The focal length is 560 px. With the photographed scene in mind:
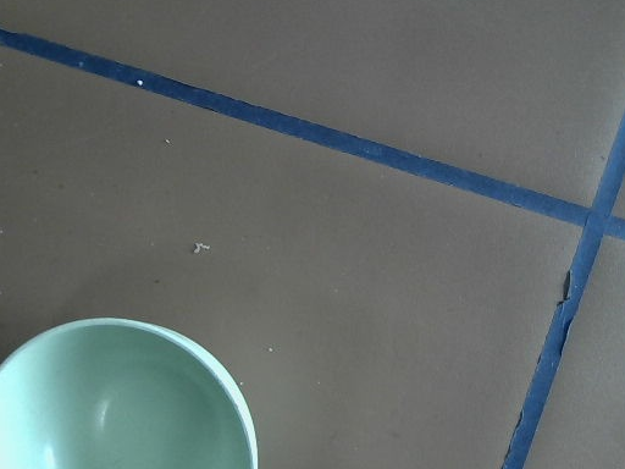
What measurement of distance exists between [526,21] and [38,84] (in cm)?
26.2

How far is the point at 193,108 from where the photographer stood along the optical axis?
30.6 centimetres

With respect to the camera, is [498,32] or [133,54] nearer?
[498,32]

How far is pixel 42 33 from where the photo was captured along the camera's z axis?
0.315m

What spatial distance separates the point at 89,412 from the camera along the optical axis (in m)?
0.298

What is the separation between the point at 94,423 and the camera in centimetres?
29.9

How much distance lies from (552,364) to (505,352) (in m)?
0.024

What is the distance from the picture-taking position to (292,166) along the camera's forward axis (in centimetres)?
29.9

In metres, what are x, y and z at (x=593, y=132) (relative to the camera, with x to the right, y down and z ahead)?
(0.142, -0.052, 0.282)

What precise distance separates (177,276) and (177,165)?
6.0 cm

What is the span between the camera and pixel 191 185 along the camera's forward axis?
306mm

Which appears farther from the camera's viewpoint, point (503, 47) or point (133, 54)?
point (133, 54)

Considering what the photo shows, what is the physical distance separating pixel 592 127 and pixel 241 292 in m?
0.200

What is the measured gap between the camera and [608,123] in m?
0.281

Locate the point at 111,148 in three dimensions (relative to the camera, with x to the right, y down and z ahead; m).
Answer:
(-0.109, -0.047, 0.311)

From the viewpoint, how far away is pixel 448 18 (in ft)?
0.952

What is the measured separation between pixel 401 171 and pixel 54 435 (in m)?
0.223

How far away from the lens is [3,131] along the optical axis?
318mm

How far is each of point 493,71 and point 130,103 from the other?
193 millimetres

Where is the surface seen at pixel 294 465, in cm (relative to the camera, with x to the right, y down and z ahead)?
(-0.9, 12.4, 30.0)

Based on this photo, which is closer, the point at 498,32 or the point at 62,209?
the point at 498,32
